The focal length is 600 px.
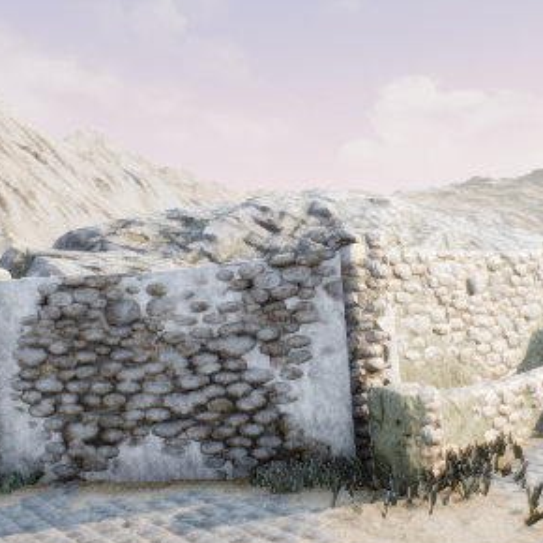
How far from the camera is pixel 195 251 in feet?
53.6

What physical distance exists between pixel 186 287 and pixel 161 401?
1.64 meters

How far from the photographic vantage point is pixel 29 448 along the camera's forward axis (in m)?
9.40

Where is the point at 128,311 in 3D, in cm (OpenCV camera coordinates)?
(-198, 58, 894)

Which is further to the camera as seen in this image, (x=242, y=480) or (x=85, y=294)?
(x=85, y=294)

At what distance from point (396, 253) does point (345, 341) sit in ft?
5.07

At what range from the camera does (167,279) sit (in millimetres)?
8758

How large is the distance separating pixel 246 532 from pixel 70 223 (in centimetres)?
4492

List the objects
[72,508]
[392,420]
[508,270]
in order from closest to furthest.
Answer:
[392,420] → [72,508] → [508,270]

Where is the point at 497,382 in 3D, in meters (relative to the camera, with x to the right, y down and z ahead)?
(3.36, 1.65, 8.50)

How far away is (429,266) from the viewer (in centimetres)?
886

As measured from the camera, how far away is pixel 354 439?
777 centimetres

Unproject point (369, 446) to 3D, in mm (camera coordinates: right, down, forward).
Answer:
(1310, 2275, 7672)

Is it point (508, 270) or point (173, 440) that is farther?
point (508, 270)

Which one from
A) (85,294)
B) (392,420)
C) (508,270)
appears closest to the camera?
(392,420)

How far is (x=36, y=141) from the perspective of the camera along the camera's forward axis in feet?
238

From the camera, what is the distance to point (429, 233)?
743 inches

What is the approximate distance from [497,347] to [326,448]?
370 centimetres

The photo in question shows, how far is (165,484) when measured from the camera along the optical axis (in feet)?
27.8

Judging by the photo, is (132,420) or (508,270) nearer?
(132,420)

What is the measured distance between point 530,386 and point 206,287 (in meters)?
5.08

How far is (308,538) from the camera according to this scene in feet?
19.5

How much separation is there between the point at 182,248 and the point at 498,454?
11.1 metres
